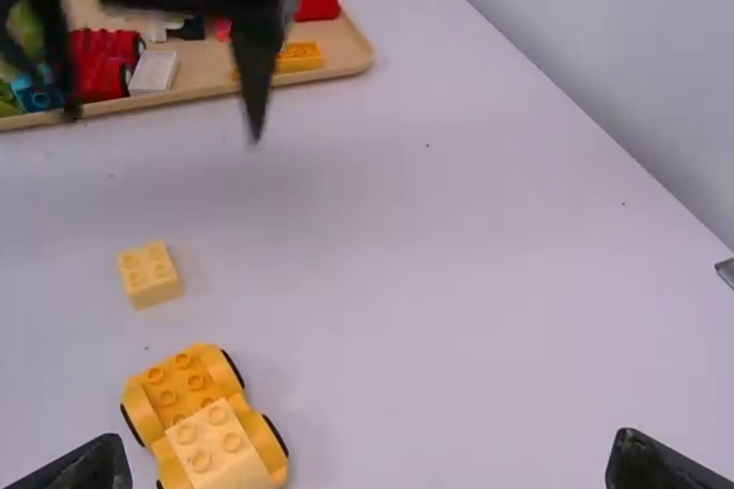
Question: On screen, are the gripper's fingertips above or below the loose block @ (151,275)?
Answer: Below

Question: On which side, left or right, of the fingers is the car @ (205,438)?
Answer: Left

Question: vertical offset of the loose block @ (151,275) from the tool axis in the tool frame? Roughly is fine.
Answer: Down 6 cm

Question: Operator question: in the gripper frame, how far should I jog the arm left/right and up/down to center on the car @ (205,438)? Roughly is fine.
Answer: Left 8 cm and down 10 cm

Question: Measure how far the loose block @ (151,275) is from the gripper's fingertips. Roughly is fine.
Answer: 26 cm

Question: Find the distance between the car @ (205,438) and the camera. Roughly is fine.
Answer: 23 cm

